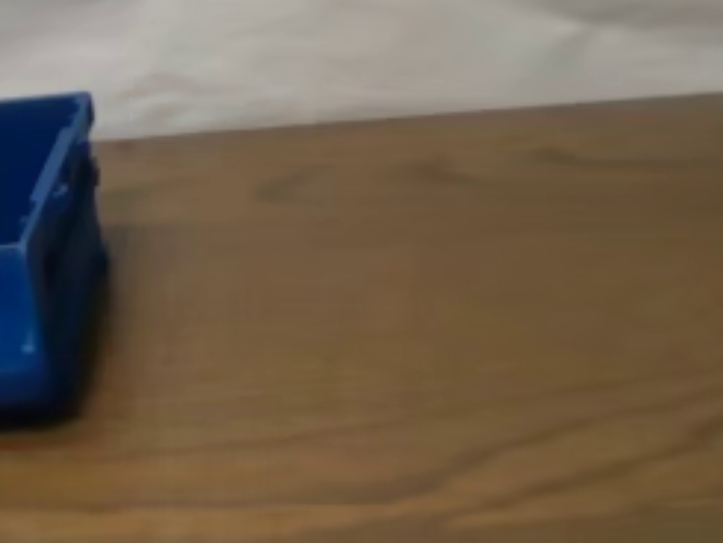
Out of pixel (x=352, y=137) and pixel (x=408, y=213), which is closer in?
Pixel (x=408, y=213)

Out of pixel (x=612, y=529) and pixel (x=125, y=92), which is closer in?
Pixel (x=612, y=529)

How far off is pixel (x=107, y=92) from whoever took this picture? I need it in centimetres.
Around 57.8 cm

Pixel (x=329, y=69) is how far from pixel (x=612, y=529)? I need it in centimetres.
Around 35.0 cm

